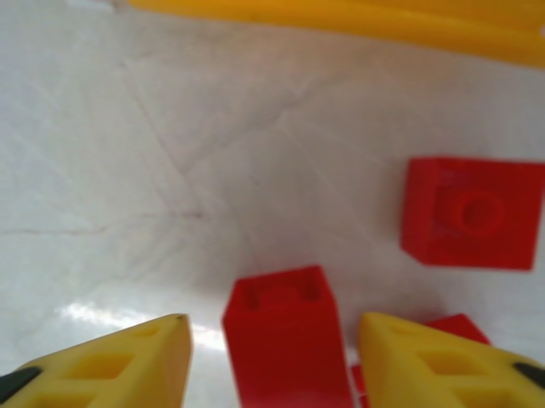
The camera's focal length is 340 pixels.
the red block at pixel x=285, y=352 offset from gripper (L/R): Right by 3 millimetres
